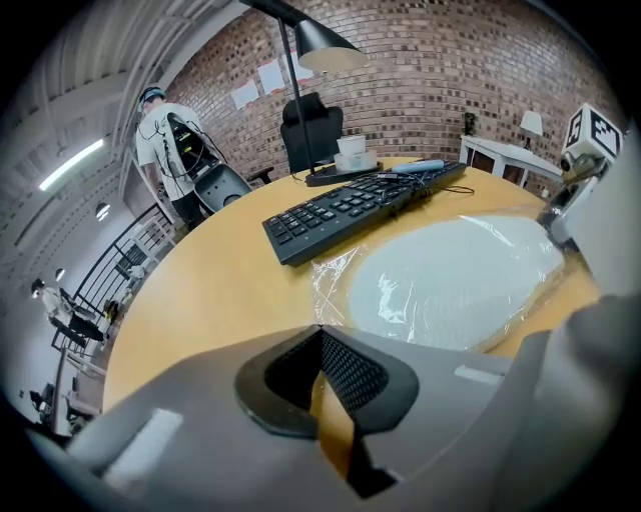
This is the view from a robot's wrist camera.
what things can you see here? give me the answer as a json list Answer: ["keyboard", "desk lamp", "round table", "office chair", "cup", "clear plastic packaging", "cube with black and white markers", "people", "papers on the wall", "white table", "small lamp", "railing"]
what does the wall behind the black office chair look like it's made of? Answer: it looks like it's made of brick.
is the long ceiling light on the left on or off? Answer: switched on
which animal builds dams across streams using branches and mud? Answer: beavers build dams out of branches and mud.
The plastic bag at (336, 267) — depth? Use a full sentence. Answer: Judging by eye, the plastic bag at (336, 267) is 0.152 m from the camera.
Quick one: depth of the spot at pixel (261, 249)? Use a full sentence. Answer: The spot at pixel (261, 249) is at a depth of 0.212 m.
